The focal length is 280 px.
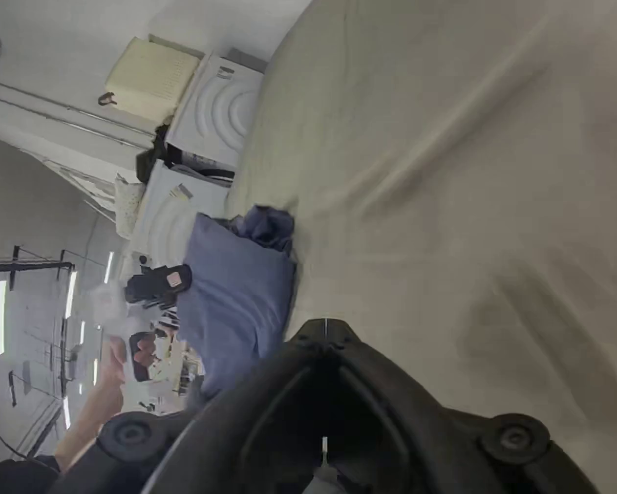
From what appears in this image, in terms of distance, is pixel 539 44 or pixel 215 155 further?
pixel 215 155

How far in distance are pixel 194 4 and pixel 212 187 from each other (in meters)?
0.936

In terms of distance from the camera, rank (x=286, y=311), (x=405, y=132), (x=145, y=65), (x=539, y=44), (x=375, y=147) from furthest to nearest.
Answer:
(x=145, y=65) > (x=286, y=311) > (x=375, y=147) > (x=405, y=132) > (x=539, y=44)

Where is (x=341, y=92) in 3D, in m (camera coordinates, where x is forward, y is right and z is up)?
(0.246, 0.032, 0.153)

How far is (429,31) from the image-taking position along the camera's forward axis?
0.132m

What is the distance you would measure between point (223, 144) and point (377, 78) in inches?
43.58

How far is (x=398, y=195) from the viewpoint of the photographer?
0.487ft

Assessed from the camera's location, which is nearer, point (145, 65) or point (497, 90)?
point (497, 90)

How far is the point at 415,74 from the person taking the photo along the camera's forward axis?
142mm

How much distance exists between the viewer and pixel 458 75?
4.28 inches

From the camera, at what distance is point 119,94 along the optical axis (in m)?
1.109

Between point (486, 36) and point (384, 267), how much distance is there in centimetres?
13.8

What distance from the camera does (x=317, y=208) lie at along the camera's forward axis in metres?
0.249

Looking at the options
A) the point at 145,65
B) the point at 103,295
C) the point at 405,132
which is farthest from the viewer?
the point at 145,65

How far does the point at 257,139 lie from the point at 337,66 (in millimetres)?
461

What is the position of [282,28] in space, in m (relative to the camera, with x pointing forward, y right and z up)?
(1.044, -0.148, 1.030)

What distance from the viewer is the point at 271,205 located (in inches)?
15.51

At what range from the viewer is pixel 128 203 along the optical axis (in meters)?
1.156

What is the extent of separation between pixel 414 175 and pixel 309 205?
14.3 centimetres

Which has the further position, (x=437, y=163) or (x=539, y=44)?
(x=437, y=163)

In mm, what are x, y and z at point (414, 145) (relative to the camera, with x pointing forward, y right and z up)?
(138, 58, 55)

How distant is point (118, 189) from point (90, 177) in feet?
6.062

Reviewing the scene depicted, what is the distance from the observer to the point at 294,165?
33.8 cm
